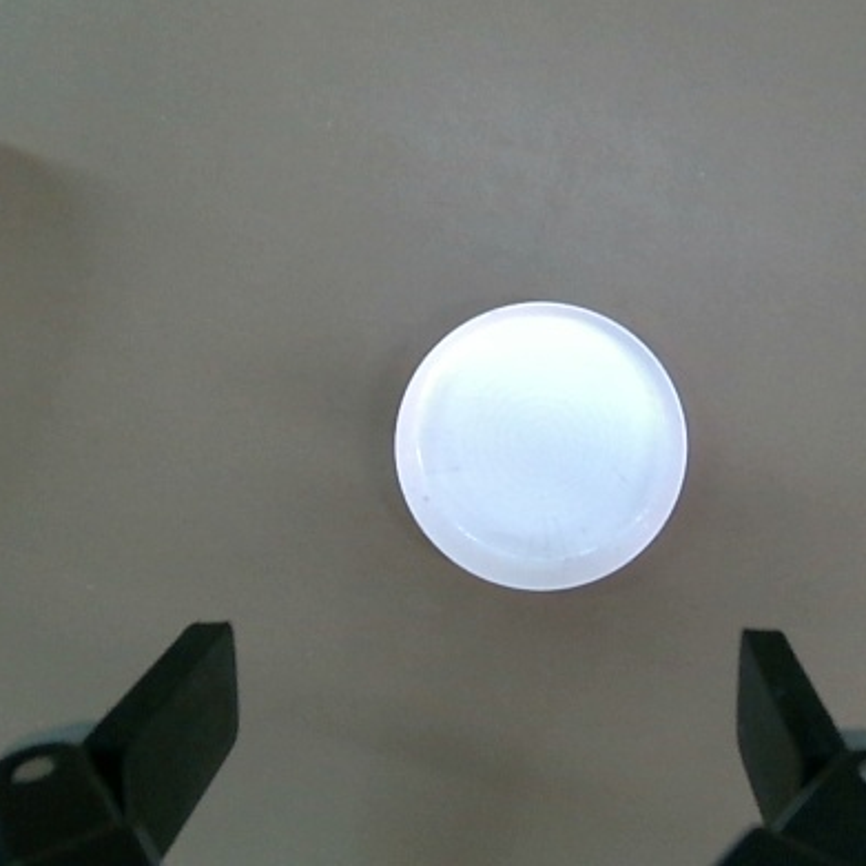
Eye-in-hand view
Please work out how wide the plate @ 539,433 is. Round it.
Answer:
18 cm.
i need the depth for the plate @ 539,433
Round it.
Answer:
56 cm.
